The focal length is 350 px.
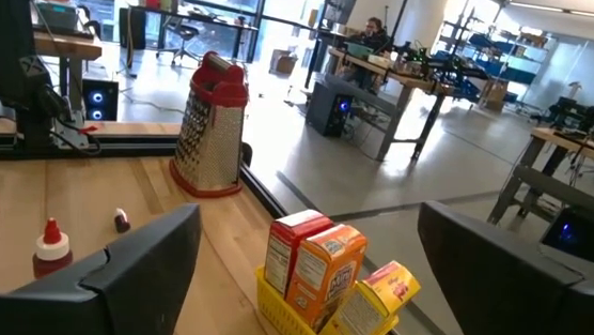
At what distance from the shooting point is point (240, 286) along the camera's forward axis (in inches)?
18.79

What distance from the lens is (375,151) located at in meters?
3.524

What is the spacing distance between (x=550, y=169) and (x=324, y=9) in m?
2.824

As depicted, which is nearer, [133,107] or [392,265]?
[392,265]

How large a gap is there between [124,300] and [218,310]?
1.325ft

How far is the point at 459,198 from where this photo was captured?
3092mm

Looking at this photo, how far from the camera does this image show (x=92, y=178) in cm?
60.6

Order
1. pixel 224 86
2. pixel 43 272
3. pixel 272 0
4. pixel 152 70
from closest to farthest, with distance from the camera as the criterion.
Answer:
pixel 43 272 < pixel 224 86 < pixel 152 70 < pixel 272 0

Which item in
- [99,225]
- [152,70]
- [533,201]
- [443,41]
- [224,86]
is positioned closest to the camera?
[99,225]

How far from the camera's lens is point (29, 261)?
1.372 ft

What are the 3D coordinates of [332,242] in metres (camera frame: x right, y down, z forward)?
(0.038, 0.080, 0.377)

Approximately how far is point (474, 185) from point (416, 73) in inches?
49.18

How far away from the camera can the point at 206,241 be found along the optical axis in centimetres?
53.8

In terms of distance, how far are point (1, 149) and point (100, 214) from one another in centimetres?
23.8

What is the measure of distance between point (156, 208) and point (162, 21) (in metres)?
4.101

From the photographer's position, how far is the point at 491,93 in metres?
4.895

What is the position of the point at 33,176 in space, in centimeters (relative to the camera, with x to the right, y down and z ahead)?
(-44.6, 1.5, 56.9)

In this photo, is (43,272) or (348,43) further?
(348,43)

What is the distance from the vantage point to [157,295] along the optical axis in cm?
7.7

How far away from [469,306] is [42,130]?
29.00 inches

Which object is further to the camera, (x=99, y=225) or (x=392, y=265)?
(x=99, y=225)

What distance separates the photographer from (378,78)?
356.2 cm

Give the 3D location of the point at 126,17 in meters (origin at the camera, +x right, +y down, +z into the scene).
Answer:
(-1.875, -1.644, 3.705)
